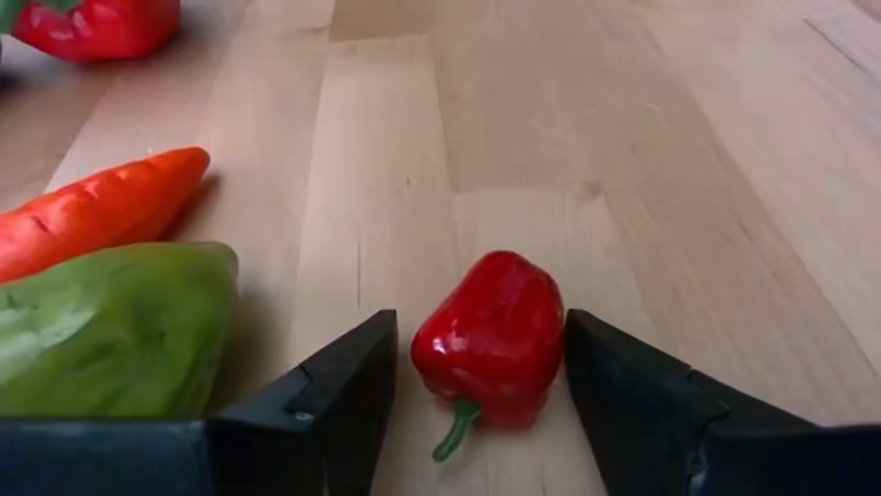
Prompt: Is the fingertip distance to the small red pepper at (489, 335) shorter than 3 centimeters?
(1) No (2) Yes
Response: 2

